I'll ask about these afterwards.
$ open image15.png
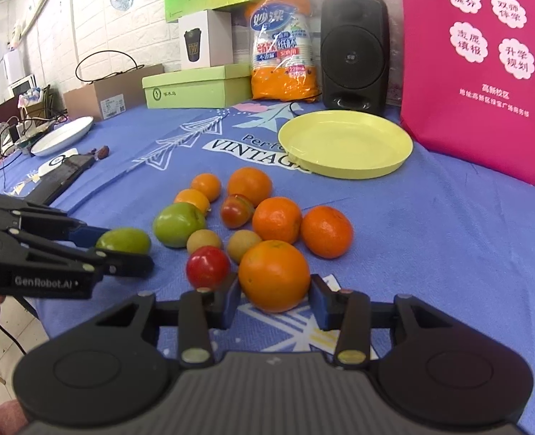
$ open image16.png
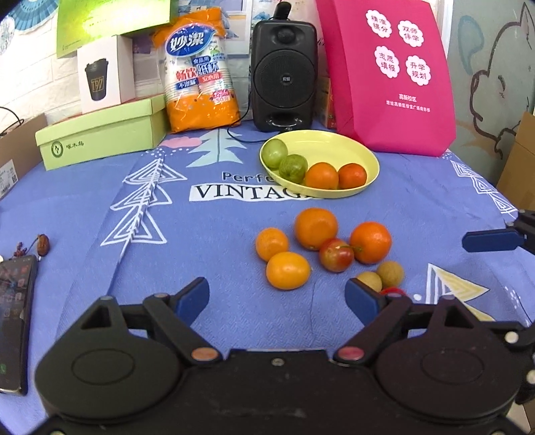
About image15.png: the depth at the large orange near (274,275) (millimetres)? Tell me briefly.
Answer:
It's about 125 mm away.
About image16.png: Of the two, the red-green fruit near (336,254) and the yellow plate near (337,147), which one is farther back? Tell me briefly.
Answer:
The yellow plate is further away.
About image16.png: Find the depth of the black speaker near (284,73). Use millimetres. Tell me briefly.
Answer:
Roughly 408 mm.
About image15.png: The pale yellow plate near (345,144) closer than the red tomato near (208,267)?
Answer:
No.
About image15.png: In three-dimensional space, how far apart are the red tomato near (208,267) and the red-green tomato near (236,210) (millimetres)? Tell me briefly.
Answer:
~73 mm
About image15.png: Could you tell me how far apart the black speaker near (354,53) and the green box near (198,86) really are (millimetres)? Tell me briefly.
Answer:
I'd say 338 mm.
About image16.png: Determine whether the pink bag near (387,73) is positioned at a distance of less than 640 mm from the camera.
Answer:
Yes.
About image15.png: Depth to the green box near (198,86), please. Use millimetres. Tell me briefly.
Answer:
I'd estimate 527 mm.
